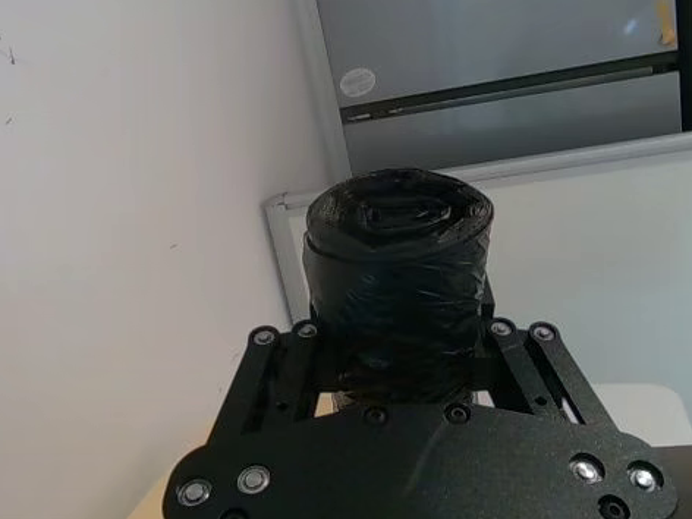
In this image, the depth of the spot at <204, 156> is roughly 69.9 cm.
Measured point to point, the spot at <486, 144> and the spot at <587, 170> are 38.4 cm apart.
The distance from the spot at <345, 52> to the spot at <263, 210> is 43.7 cm.
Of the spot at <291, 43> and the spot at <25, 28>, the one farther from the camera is the spot at <291, 43>.
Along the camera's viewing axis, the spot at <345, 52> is 111.5 cm out.
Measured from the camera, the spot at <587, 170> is 76.7 cm away.
